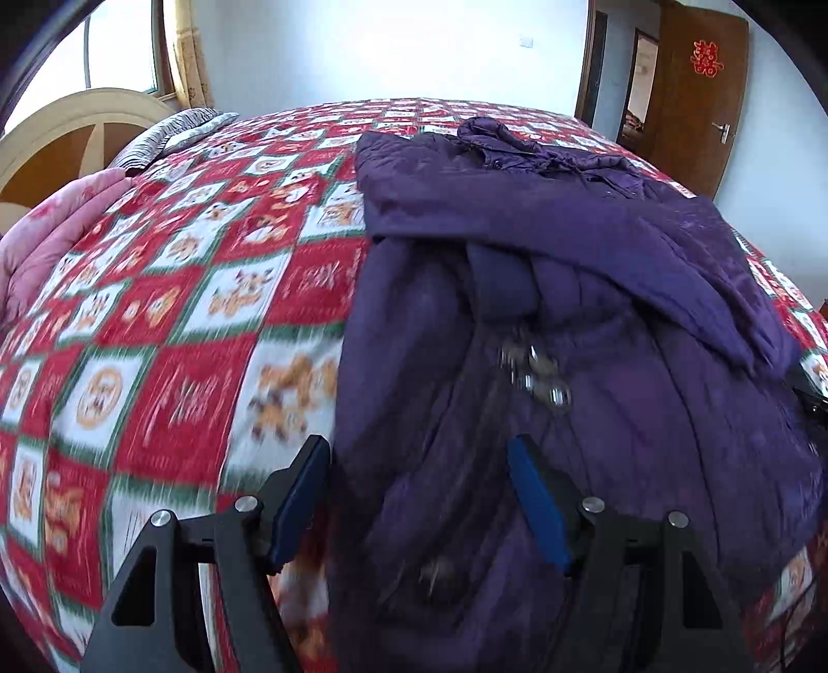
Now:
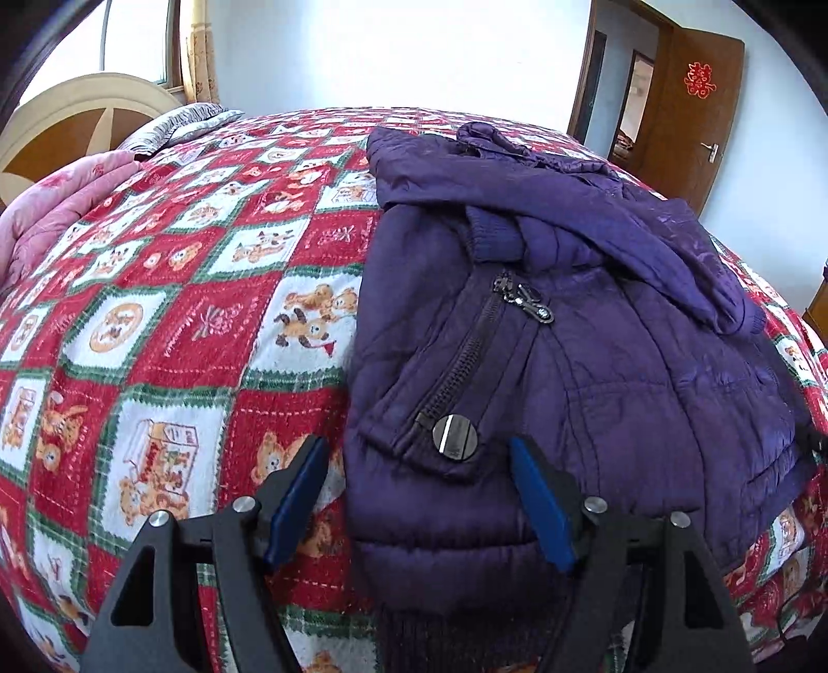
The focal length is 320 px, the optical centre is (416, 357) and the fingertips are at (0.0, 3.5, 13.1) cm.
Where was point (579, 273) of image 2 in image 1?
[604, 323]
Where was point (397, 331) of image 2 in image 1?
[385, 434]
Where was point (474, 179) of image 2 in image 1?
[477, 206]
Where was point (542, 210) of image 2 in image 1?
[560, 247]
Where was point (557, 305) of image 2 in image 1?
[576, 374]
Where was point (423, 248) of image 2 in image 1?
[413, 306]
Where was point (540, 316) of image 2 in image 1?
[555, 402]
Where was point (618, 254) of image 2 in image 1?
[650, 299]
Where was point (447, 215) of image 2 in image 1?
[445, 249]
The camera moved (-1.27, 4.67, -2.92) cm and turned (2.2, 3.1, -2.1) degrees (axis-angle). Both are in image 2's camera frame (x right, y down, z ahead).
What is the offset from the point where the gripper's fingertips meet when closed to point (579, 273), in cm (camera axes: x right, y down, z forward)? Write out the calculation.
Same point in image 1: (604, 323)
Lens distortion: too large to triangulate
Estimated depth ≈ 18.7 cm
Right of the camera ≈ 10.8 cm
Down from the camera ≈ -5.5 cm
From the fingertips = (right, down, depth) − fingertips = (10.8, -5.5, 18.7) − (0.0, 3.5, 13.1) = (10.8, -9.0, 5.6) cm
Between the fingers? no
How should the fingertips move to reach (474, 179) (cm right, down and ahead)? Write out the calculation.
Same point in image 1: (477, 206)
Lens distortion: too large to triangulate
Estimated depth ≈ 19.4 cm
Right of the camera ≈ 4.0 cm
Down from the camera ≈ -12.2 cm
From the fingertips = (right, down, depth) − fingertips = (4.0, -12.2, 19.4) − (0.0, 3.5, 13.1) = (4.0, -15.7, 6.3) cm
Between the fingers? no
